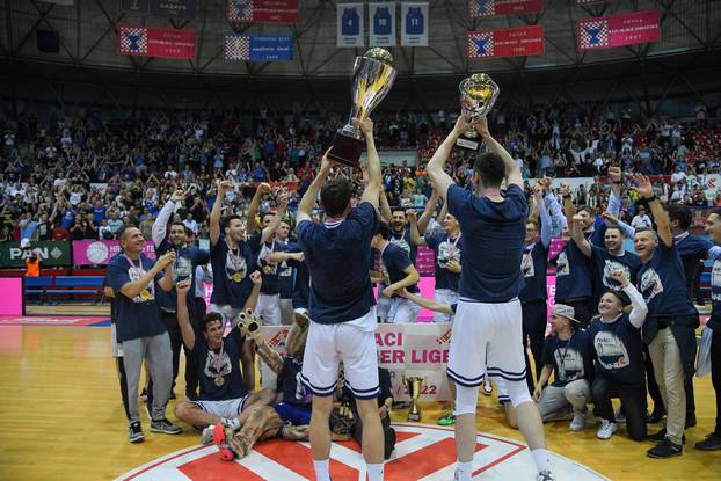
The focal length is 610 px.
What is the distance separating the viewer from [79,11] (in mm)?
22578

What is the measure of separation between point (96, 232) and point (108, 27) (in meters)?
11.1

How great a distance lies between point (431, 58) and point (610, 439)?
20.9 m

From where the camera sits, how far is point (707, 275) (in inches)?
523

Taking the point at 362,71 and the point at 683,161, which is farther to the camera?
the point at 683,161

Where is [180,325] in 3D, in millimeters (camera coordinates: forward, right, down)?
(5531, -1638, 769)

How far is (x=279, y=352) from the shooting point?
6211 millimetres

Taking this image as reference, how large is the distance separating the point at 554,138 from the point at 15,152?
2010 cm

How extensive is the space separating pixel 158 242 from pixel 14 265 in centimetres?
1177

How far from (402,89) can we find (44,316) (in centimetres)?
1762

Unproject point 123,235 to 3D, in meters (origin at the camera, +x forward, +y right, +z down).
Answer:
(5.36, -2.09, -0.04)

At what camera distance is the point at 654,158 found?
20.8m

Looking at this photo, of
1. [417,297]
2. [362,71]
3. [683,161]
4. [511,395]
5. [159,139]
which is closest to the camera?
[511,395]

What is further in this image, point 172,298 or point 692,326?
point 172,298

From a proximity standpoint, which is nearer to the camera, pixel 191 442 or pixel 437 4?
pixel 191 442

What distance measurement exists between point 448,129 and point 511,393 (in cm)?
2263

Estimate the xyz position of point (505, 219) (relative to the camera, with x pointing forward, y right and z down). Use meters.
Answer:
(3.85, 0.92, -0.13)

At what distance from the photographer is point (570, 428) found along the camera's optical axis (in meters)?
5.62

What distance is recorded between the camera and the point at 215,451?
5.11m

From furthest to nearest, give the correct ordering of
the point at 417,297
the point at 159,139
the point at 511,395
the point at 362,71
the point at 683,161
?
1. the point at 159,139
2. the point at 683,161
3. the point at 417,297
4. the point at 362,71
5. the point at 511,395

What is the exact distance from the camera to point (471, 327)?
3869 millimetres

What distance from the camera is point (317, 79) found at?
24.8 meters

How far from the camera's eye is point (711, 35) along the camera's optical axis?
21156 millimetres
